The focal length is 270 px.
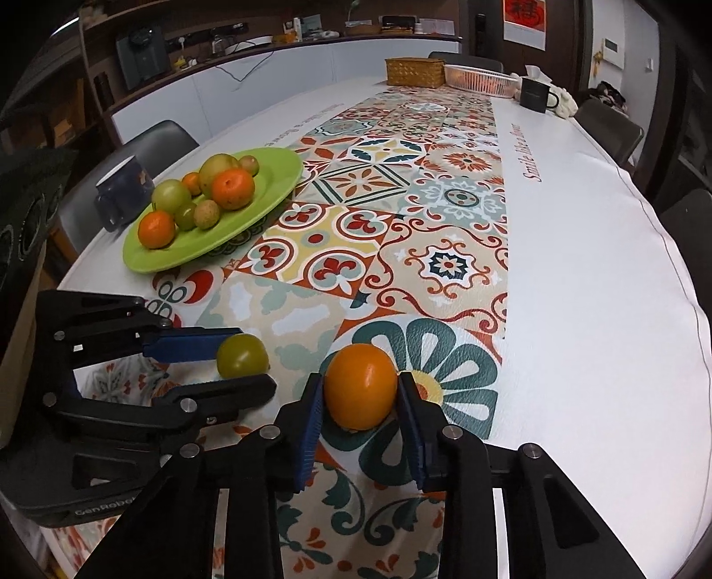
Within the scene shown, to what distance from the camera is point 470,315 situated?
151mm

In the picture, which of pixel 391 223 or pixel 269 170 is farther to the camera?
pixel 269 170

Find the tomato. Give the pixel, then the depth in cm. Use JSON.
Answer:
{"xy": [243, 356], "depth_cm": 12.1}

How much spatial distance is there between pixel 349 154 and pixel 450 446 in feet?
1.046

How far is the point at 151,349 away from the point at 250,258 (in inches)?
4.32

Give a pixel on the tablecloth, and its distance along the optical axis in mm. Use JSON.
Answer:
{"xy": [578, 249], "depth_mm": 178}

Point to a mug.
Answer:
(121,196)

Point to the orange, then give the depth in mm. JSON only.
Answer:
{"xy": [360, 386], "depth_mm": 102}

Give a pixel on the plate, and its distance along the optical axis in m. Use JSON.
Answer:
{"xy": [272, 177], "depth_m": 0.254}

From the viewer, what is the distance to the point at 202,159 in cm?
38.6

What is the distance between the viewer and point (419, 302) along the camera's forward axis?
16.0cm

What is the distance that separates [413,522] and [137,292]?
10.83 inches

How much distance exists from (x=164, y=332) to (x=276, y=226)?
13.6 centimetres

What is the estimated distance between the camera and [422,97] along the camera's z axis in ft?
1.679

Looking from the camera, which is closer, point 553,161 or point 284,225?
point 284,225

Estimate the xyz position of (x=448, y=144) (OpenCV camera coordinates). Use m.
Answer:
(0.116, -0.213, 0.302)

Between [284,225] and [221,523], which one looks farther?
[284,225]

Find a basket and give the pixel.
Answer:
(414, 72)

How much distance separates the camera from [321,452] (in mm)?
115

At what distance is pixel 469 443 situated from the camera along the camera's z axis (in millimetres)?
70

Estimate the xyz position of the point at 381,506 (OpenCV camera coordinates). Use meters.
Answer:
(0.009, 0.088, 0.098)

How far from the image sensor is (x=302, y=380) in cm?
13.8

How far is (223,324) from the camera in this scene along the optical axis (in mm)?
163
